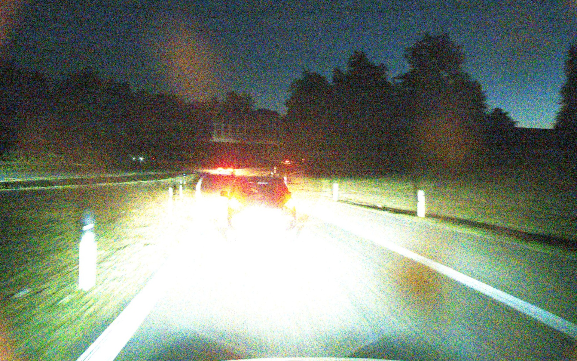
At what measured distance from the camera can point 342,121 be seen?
5121 centimetres

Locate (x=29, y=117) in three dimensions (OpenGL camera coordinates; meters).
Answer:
(-41.18, 8.90, -75.78)

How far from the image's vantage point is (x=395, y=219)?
17.5 meters

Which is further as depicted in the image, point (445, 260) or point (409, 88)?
point (409, 88)

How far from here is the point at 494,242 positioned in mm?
11451

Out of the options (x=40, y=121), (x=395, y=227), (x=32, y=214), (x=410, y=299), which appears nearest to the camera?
(x=410, y=299)

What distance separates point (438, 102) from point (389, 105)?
16.4ft

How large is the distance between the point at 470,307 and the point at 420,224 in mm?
10122

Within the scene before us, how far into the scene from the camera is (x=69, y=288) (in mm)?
6581

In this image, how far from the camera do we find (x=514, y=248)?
10.5 metres

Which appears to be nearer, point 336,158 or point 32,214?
point 32,214

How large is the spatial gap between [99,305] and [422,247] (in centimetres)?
695

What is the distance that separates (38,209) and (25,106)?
215ft

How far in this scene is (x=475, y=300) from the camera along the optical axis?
239 inches

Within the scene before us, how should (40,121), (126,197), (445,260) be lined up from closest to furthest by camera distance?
(445,260) → (126,197) → (40,121)

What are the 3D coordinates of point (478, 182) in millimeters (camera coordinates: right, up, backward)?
(12468, -323, -32632)

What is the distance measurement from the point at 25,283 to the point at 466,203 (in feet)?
73.8

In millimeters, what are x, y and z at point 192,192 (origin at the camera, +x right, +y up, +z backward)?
(-6723, -971, -32521)

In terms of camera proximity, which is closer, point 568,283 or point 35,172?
point 568,283

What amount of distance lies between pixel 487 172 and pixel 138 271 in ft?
108

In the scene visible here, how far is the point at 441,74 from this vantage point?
2144 inches

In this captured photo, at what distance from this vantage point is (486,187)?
2998 cm

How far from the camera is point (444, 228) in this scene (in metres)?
14.5
